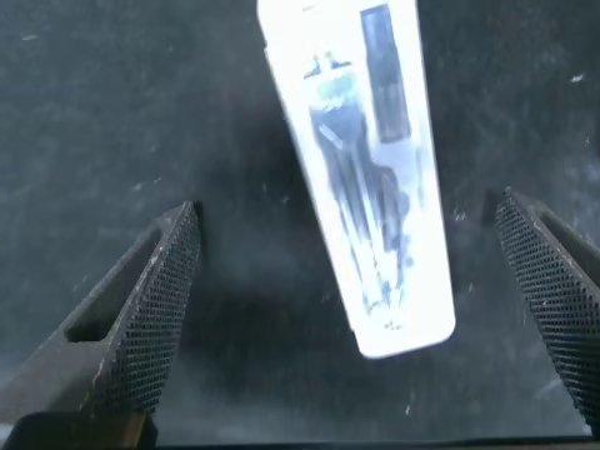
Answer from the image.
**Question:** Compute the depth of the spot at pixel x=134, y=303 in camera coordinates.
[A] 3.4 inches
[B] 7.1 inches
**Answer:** [A]

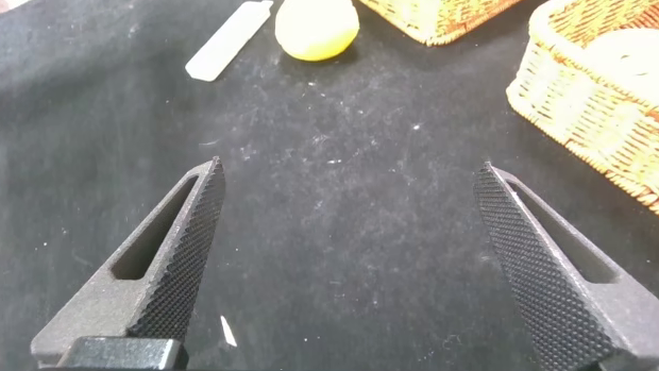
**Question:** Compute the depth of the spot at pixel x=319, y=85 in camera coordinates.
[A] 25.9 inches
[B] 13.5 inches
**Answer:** [B]

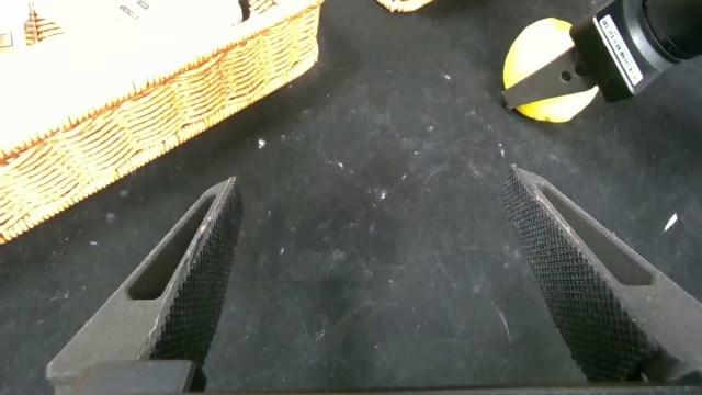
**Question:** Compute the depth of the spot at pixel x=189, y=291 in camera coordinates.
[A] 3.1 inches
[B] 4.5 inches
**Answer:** [A]

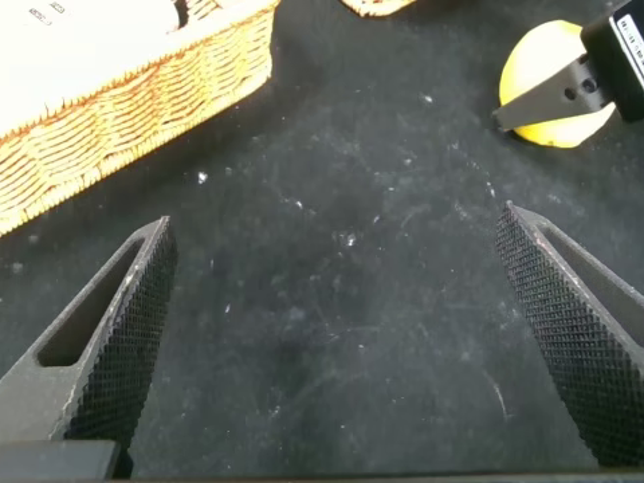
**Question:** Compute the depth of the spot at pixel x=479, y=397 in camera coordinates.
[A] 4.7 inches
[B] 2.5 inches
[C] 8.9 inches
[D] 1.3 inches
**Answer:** [C]

